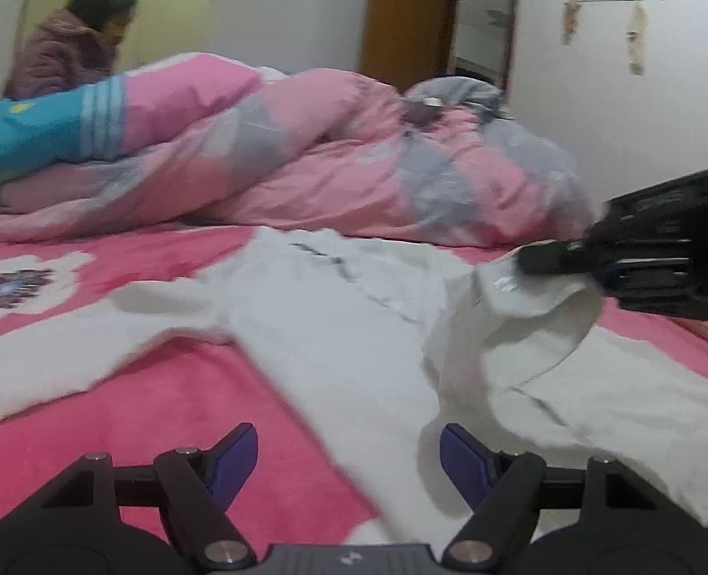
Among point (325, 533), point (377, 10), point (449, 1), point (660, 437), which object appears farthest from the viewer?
point (449, 1)

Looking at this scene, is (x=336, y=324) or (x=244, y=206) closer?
(x=336, y=324)

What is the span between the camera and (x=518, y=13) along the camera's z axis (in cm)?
190.1

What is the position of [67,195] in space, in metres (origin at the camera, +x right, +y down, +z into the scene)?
(-0.474, -0.169, 0.562)

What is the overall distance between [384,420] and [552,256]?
0.143 meters

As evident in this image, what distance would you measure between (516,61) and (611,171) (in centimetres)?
91.5

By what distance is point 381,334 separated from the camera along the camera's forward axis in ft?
1.258

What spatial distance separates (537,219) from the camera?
83.5 cm

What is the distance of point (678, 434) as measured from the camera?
0.256 metres

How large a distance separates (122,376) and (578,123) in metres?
2.079

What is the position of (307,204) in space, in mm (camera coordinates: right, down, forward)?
(-82, -150, 729)

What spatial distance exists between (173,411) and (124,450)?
0.153 ft

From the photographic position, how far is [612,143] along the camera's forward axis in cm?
151.3

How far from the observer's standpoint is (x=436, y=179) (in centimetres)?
77.0

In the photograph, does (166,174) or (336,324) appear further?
(166,174)

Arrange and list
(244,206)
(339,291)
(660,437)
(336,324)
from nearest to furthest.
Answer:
(660,437) → (336,324) → (339,291) → (244,206)

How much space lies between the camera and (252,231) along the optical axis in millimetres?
670

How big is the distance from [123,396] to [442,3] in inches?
126.01

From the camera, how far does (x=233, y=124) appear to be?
0.688 metres

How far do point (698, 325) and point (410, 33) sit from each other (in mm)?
2596

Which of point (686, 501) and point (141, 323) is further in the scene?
point (141, 323)

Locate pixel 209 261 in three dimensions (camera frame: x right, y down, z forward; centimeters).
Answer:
(-19.2, -3.8, 53.2)

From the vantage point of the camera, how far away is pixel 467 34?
2611 millimetres
